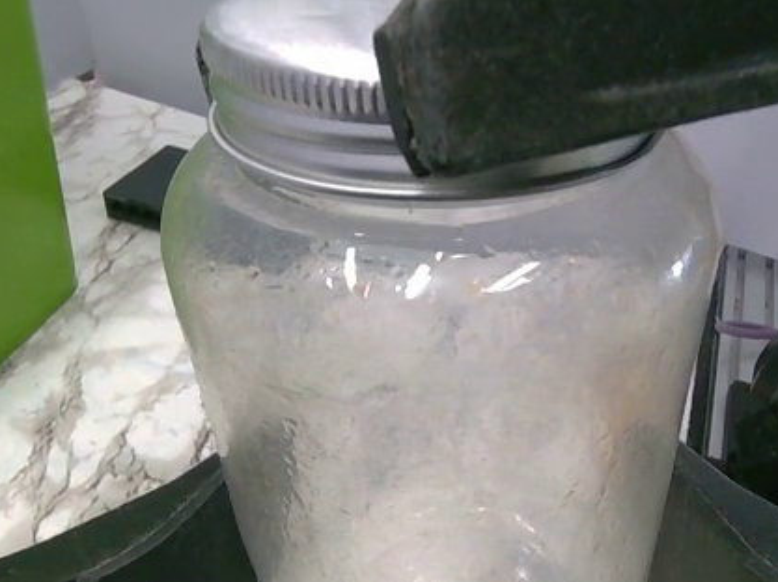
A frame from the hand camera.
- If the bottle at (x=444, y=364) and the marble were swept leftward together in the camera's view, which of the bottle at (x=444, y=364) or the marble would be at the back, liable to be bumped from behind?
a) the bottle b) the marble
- a)
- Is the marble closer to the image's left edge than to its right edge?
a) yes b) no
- a)
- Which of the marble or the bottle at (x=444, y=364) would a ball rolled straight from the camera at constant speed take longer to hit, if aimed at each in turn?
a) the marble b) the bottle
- a)
